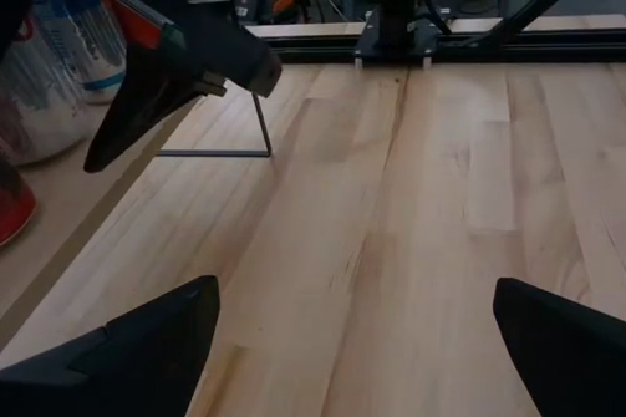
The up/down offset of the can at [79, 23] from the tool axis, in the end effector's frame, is 95mm up.
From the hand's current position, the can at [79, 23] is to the left.
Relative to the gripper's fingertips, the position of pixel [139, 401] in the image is lower.
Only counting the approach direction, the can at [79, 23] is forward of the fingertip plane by 218mm.
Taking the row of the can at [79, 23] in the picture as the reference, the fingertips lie below it.
